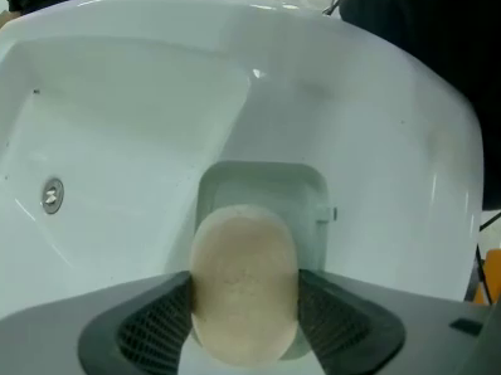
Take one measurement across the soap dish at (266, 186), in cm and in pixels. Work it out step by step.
True size: about 8.3 cm
Edge pixels: (198, 190), (328, 222)
Size in the image = sqrt((328 - 198)^2 + (222 - 190)^2) = 134 px
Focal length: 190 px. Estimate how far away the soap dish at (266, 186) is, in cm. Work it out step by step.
Depth = focal length * true size / size in the image = 190 * 8.3 / 134 = 11.8 cm
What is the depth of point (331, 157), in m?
0.119
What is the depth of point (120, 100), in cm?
13.8
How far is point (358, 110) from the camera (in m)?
0.122
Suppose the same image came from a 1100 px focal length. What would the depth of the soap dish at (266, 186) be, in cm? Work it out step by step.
Depth = focal length * true size / size in the image = 1100 * 8.3 / 134 = 68.1 cm
